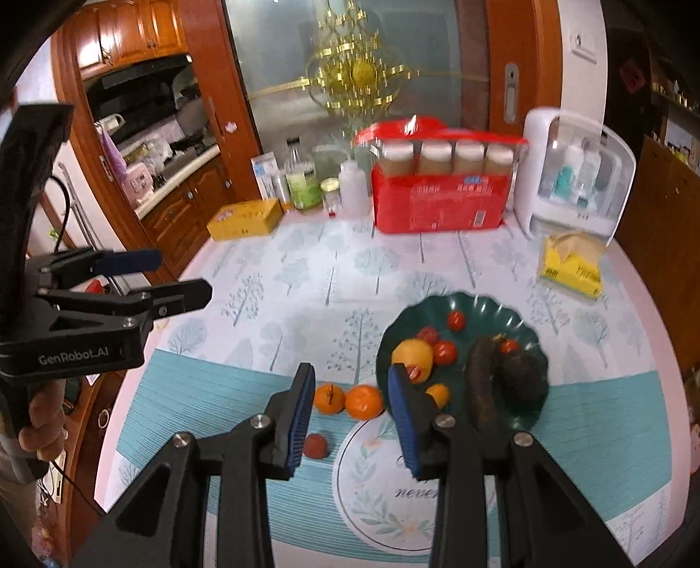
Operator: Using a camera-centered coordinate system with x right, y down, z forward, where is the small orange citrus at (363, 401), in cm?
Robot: [1.4, 11.7, 29.4]
